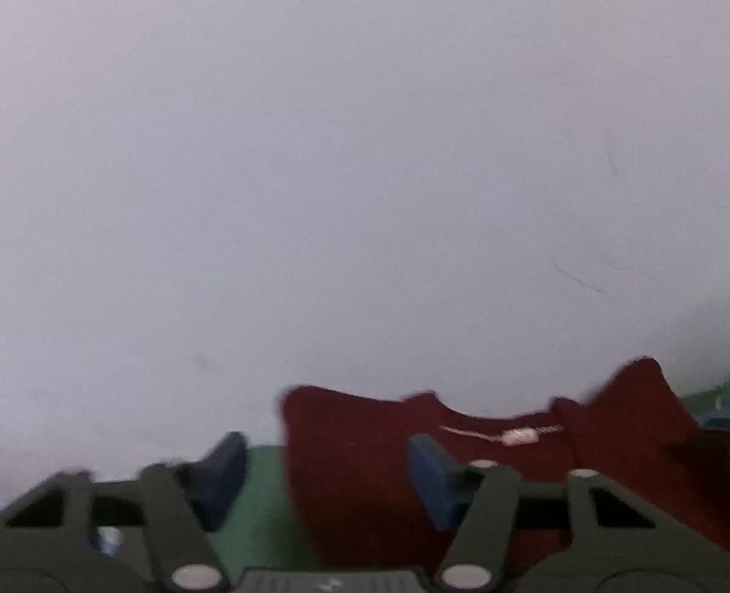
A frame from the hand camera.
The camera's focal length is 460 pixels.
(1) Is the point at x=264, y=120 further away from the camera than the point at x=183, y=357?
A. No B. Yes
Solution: A
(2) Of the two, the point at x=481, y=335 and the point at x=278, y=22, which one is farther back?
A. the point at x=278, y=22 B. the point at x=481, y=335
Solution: B
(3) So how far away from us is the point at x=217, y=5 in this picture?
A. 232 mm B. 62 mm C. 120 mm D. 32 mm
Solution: A
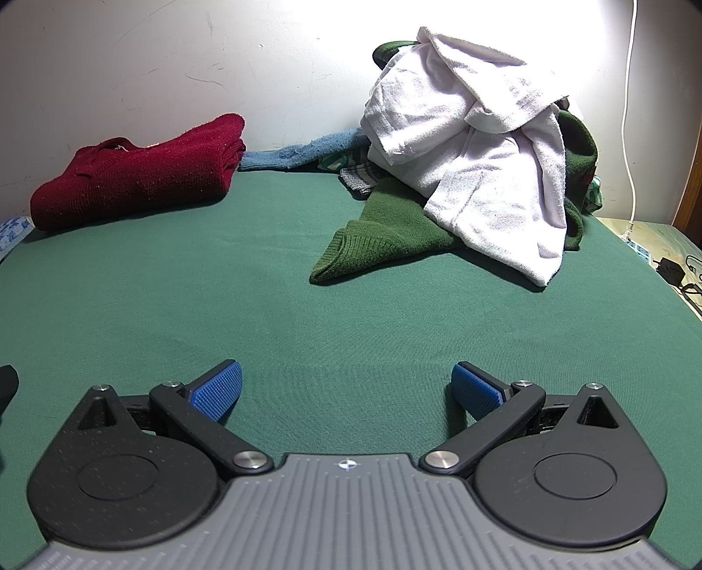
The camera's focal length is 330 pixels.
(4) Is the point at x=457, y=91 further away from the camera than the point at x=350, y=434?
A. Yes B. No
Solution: A
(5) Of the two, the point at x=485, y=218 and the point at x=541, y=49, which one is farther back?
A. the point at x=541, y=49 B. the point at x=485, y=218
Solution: A
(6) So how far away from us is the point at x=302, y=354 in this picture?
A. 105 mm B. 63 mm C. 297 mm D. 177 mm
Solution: D
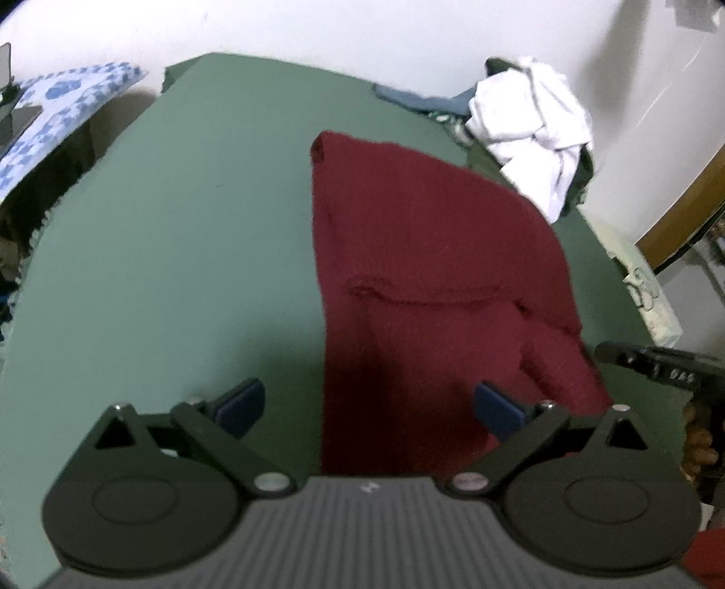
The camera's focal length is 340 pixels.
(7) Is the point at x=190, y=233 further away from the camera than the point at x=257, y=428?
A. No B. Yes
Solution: B
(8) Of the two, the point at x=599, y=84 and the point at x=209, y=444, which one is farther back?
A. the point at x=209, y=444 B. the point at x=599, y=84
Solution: B
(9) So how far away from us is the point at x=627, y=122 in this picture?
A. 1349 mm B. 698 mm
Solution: B
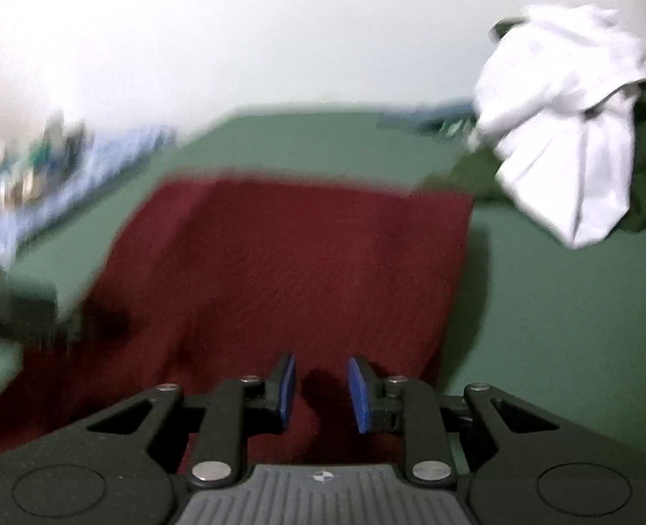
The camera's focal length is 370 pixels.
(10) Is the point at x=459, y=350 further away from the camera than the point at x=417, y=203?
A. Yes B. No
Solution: B
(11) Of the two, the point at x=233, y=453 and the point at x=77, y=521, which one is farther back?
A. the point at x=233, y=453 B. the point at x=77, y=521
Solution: A
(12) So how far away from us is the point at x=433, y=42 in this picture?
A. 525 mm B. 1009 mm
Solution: A
